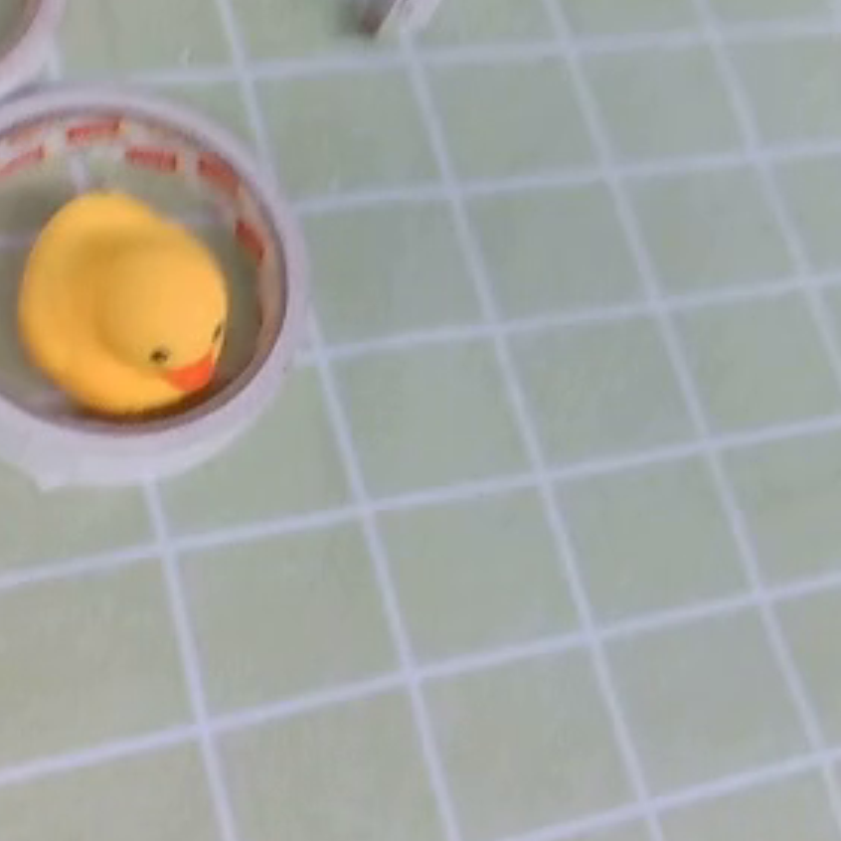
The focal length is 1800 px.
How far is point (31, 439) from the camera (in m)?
0.390
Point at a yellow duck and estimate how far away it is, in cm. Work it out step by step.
Position in the image: (126, 296)
Endpoints: (30, 257), (216, 363)
Apparent span = √((216 - 30)² + (363 - 257)²) = 214 px
True span ≈ 5.1 cm
Depth = focal length × true span / apparent span = 1800 × 5.1 / 214 = 42.9 cm
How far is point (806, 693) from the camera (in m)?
0.442
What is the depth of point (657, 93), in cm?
51.4
